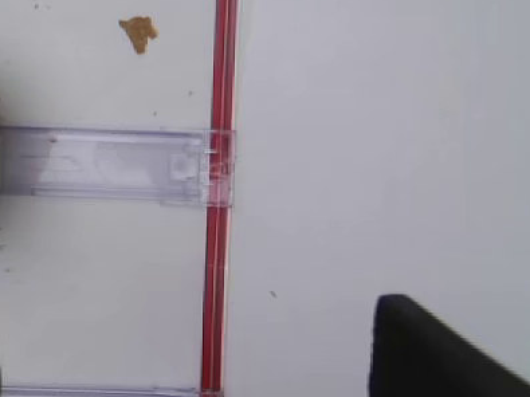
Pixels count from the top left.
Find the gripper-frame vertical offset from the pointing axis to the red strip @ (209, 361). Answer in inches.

down: 5.7

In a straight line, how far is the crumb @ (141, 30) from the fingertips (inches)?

8.6

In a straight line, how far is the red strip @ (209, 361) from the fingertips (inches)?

9.0

